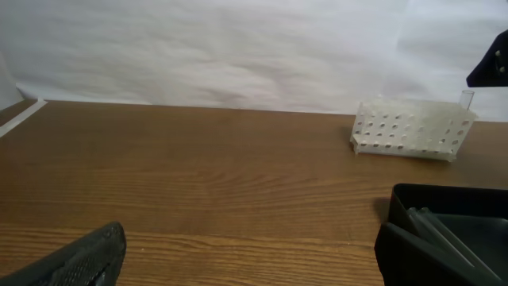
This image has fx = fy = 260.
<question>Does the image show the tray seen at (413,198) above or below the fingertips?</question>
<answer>above</answer>
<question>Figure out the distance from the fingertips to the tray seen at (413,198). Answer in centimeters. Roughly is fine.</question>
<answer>32</answer>
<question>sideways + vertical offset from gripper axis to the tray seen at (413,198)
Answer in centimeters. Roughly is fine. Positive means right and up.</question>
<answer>[21, -14]</answer>
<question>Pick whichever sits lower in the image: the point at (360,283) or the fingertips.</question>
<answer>the point at (360,283)</answer>
